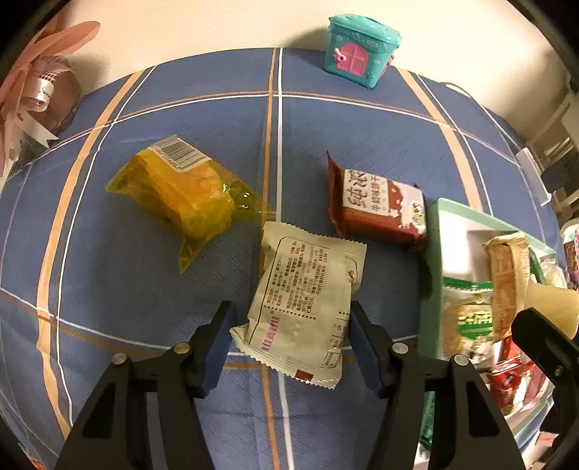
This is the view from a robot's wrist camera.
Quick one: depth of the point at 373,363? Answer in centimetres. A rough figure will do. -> Maybe 7 cm.
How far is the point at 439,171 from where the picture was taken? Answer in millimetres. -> 172 mm.
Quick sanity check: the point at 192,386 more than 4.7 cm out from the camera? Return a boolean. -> True
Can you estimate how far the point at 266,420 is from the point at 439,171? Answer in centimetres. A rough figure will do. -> Around 25 cm, point to point.
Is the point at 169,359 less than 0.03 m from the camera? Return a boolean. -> False
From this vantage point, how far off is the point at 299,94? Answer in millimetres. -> I'd say 187 mm.
